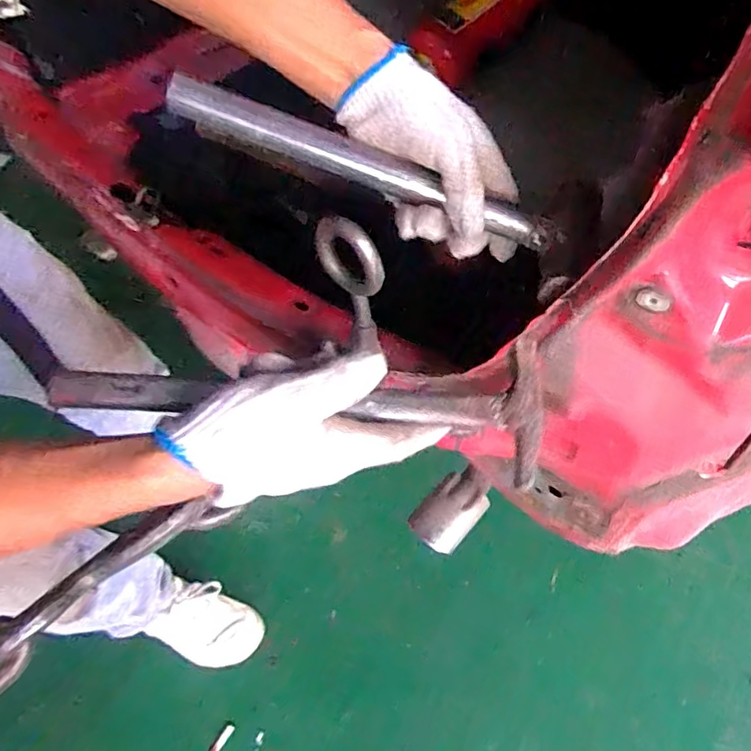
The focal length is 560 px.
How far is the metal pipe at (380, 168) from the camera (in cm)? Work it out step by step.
Endpoints: (166, 94), (550, 243)
Real span: about 29.4 cm
Apparent span = sqrt((550 - 166)^2 + (243 - 94)^2) = 412 px
Distance from the camera = focal length * real span / apparent span = 560 * 29.4 / 412 = 40.0 cm
